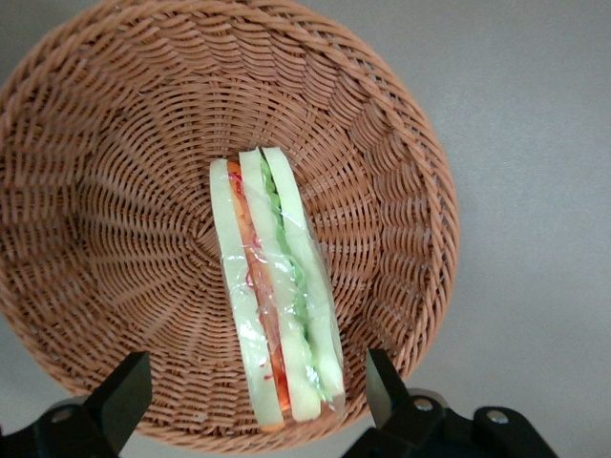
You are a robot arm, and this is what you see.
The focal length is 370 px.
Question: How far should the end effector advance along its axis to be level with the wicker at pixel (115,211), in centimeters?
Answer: 10.6 centimeters

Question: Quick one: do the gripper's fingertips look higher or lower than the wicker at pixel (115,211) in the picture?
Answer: lower

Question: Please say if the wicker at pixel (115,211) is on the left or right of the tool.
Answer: left

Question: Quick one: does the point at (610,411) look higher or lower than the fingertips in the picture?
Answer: lower

